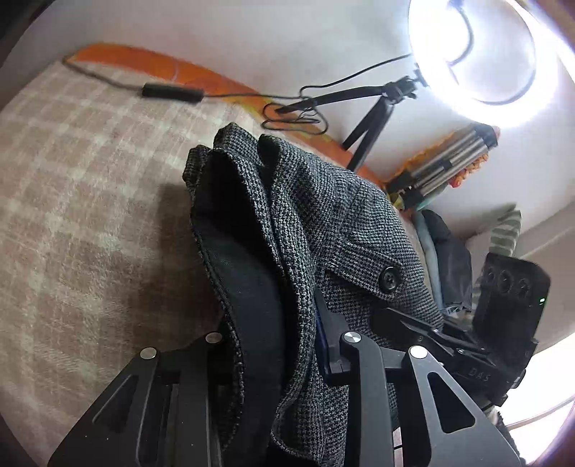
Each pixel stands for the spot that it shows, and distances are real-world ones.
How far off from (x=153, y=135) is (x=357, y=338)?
207 millimetres

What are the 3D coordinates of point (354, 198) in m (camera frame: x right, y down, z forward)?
(0.046, -0.026, 0.137)

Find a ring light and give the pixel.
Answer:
(482, 61)

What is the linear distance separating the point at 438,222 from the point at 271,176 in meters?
0.540

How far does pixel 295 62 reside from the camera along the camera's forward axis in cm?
23.9

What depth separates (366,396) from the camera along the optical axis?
0.163ft

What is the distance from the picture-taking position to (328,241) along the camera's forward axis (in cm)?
12.6

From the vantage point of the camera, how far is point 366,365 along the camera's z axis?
6.3 cm

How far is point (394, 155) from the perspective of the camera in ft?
1.269

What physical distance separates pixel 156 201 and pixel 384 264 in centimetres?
16.2

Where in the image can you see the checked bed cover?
[90, 216]

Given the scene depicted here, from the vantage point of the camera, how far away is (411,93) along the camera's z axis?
212 mm

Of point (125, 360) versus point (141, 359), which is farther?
point (125, 360)

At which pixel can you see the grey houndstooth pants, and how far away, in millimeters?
(323, 223), 124 millimeters

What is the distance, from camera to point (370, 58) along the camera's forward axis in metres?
0.218

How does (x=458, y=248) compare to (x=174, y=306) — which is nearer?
(x=174, y=306)

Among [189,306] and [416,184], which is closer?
[189,306]

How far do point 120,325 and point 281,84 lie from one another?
0.345 m

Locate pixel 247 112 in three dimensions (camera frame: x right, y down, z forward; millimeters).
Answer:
(-45, -153, 235)

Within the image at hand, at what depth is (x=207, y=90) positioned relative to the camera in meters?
0.213
